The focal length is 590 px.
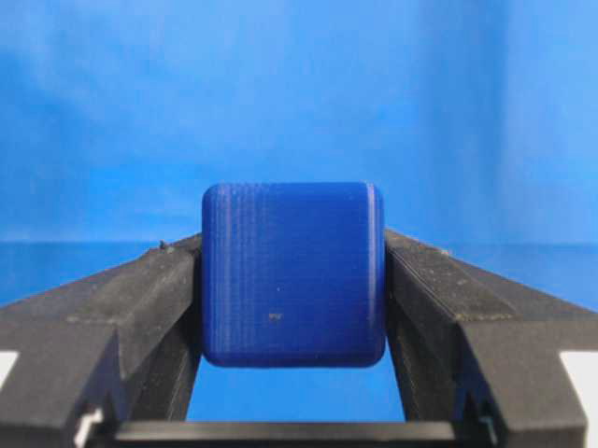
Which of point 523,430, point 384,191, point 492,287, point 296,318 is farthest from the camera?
point 384,191

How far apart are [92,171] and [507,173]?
283mm

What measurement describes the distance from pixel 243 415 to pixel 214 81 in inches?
8.96

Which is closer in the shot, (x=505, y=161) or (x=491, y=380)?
(x=491, y=380)

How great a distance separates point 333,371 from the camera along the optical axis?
371 millimetres

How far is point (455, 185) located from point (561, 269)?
0.087m

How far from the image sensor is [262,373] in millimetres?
370

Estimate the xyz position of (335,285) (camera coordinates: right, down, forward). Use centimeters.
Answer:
(1.1, 1.5, 13.6)

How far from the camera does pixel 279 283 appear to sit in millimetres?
136

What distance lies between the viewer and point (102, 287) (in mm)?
111

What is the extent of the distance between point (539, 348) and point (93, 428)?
0.068 meters

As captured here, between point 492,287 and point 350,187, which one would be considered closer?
point 492,287

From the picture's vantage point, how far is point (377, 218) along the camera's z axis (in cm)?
13.8

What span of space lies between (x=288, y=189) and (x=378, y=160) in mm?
277

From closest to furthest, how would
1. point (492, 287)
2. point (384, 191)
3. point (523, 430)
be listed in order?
point (523, 430) → point (492, 287) → point (384, 191)

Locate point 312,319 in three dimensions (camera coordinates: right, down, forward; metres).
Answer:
(0.005, 0.023, 0.134)

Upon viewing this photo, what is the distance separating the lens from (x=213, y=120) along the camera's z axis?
0.415 m

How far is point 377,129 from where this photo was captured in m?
0.413

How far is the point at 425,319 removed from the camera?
0.378 ft

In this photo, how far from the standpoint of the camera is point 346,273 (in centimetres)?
13.6

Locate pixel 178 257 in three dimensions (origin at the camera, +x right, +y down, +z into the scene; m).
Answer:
(-0.025, 0.008, 0.132)

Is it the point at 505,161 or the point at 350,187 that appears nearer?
the point at 350,187

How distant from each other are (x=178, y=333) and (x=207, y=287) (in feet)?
0.043
